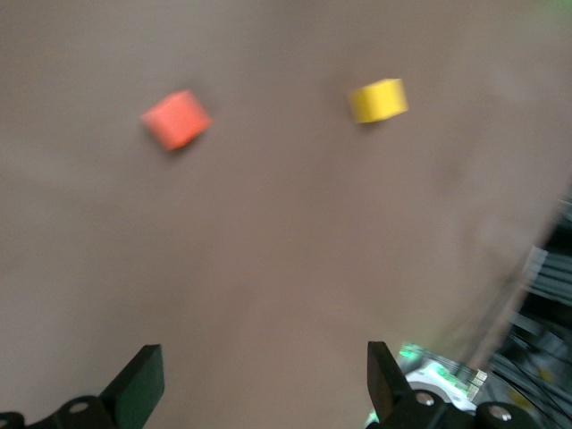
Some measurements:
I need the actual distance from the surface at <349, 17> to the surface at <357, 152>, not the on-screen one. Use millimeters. about 209 mm
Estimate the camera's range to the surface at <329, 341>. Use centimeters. about 60.1 cm
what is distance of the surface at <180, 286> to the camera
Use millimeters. about 485 mm
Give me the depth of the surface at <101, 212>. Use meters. about 0.433 m
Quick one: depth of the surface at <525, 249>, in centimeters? about 79.0 cm
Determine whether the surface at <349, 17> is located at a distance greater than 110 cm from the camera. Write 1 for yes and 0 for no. 0
